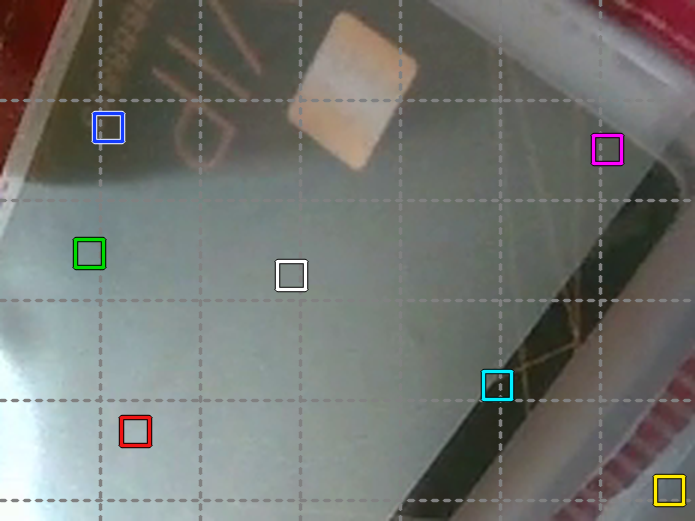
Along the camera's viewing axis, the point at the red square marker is 120 mm out.
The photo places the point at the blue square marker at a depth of 110 mm.
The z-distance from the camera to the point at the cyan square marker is 96 mm.
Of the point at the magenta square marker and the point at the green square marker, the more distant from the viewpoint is the point at the green square marker.
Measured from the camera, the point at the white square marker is 104 mm away.
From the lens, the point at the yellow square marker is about 94 mm away.
